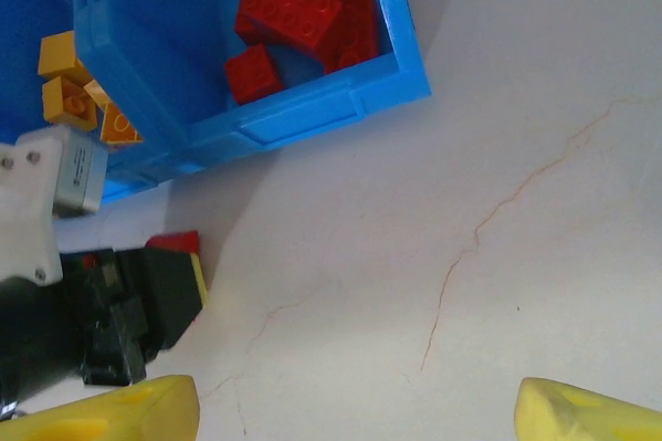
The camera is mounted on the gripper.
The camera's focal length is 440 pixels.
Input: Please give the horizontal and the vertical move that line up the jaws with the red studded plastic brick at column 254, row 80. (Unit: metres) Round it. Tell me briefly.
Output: I'd say 0.07 metres to the left and 0.04 metres up.
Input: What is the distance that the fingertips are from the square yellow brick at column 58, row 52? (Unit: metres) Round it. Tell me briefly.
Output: Roughly 0.38 metres.
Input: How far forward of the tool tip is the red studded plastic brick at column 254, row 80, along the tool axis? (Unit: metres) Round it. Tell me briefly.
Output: Still 0.23 metres.
